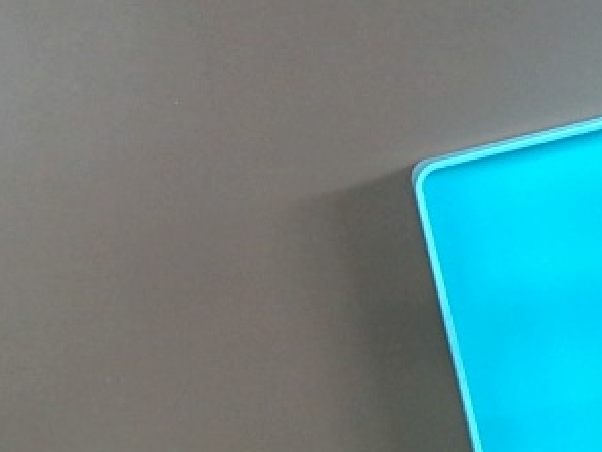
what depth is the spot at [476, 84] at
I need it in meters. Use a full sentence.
The spot at [476, 84] sits 0.538 m from the camera.
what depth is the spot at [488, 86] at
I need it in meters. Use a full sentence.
The spot at [488, 86] sits 0.538 m from the camera.
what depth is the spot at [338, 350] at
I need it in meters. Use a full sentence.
The spot at [338, 350] sits 0.567 m from the camera.
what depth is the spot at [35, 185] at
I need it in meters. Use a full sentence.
The spot at [35, 185] sits 0.549 m from the camera.
